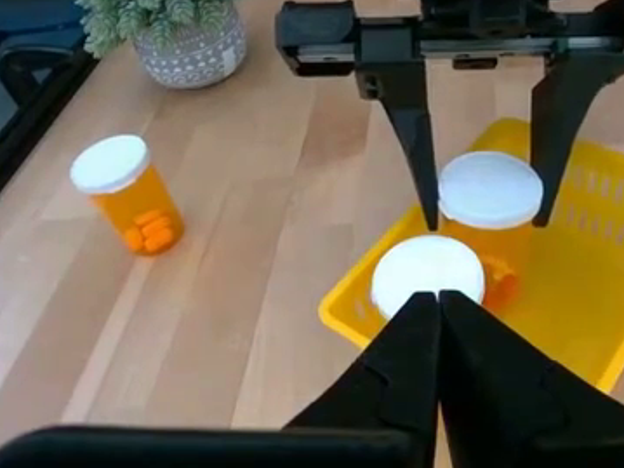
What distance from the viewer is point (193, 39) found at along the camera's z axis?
1.441ft

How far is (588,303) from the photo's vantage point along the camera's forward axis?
264 mm

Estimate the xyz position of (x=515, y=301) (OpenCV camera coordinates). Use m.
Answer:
(0.102, 0.034, 0.273)

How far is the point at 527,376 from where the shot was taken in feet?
0.22

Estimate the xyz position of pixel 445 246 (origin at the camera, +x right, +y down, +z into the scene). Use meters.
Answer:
(0.052, 0.005, 0.215)

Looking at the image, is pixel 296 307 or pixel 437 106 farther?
pixel 437 106

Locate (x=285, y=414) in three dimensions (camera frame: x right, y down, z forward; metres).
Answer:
(-0.011, 0.085, 0.268)

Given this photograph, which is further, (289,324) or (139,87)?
(139,87)

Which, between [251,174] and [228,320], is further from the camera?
[251,174]

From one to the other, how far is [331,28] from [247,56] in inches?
11.52

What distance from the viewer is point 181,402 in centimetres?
28.6

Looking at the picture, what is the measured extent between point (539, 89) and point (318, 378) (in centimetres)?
17.0

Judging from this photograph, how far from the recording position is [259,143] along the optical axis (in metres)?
0.42

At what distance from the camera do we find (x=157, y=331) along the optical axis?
32.1cm

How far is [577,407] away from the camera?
0.06 meters

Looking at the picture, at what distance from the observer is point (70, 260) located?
1.238 ft

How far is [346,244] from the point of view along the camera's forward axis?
1.086 ft

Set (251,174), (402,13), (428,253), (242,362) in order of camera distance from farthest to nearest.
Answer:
(402,13), (251,174), (242,362), (428,253)

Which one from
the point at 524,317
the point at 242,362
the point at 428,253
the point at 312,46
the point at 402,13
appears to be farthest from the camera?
the point at 402,13

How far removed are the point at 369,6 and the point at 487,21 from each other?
0.33 meters

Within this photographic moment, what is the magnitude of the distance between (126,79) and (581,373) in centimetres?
45.6

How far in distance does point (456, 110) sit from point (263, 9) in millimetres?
272

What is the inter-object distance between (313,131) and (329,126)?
12 mm
